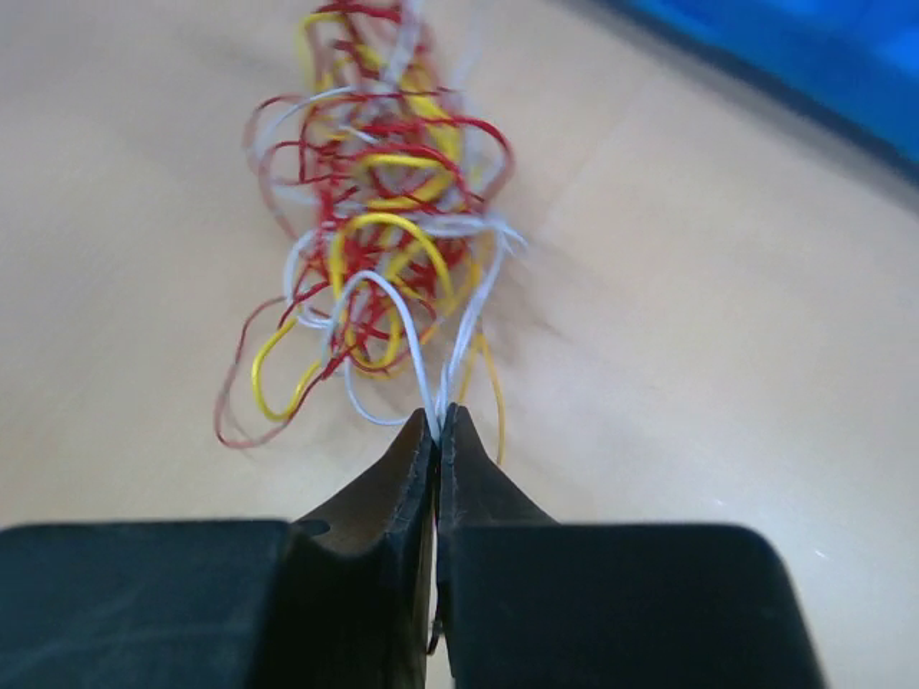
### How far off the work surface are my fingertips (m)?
0.089 meters

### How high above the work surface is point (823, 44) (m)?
0.056 meters

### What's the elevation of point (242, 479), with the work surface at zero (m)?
0.000 meters

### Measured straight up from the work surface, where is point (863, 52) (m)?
0.056 meters

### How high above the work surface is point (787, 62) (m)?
0.043 meters

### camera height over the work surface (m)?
0.235 meters

